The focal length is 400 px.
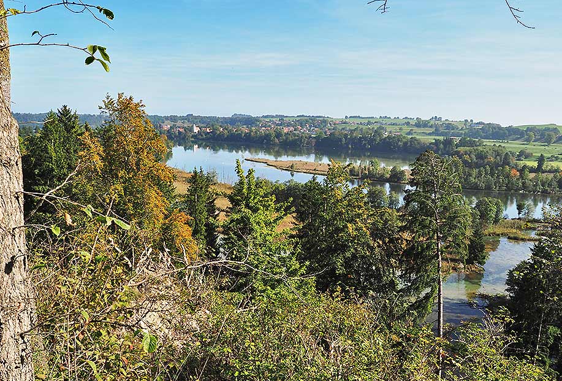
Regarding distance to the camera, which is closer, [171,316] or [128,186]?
[171,316]

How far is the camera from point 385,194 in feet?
150

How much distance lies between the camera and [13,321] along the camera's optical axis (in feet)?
6.04

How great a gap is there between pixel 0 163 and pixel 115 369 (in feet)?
6.88

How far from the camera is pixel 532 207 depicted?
2007 inches

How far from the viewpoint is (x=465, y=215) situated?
13.6m

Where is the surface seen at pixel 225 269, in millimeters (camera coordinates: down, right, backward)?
(1933, -1360, -9974)

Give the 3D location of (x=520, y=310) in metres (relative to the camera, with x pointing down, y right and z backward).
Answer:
(4.44, 8.86, -15.01)

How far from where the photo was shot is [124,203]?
1266 centimetres

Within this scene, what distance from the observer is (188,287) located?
3767mm

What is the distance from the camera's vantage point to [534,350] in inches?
514

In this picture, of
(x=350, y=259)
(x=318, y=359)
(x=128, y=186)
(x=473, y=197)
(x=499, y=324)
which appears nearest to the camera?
(x=318, y=359)

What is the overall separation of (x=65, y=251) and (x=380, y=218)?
14866mm

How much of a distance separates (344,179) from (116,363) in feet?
47.5

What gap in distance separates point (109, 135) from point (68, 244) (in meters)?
11.3

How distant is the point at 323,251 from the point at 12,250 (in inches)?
571

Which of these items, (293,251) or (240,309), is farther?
(293,251)

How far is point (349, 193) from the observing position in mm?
16731

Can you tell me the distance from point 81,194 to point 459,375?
42.1 ft

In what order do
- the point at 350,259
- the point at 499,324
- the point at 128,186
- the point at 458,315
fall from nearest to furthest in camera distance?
the point at 499,324
the point at 128,186
the point at 350,259
the point at 458,315

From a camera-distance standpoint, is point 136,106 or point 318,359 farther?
point 136,106

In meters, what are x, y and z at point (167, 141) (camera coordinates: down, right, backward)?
(-2.29, -5.33, -18.89)

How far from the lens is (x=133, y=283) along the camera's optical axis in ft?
10.9
